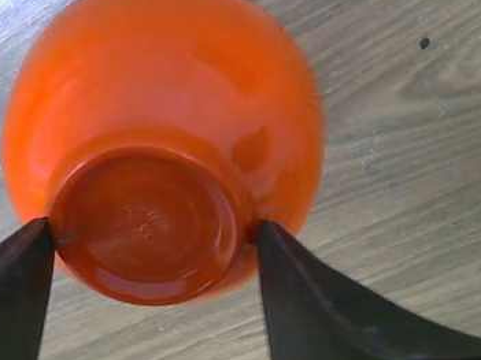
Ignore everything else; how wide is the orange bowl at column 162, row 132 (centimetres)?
approximately 9.3 centimetres
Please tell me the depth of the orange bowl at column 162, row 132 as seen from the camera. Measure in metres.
approximately 0.132 metres
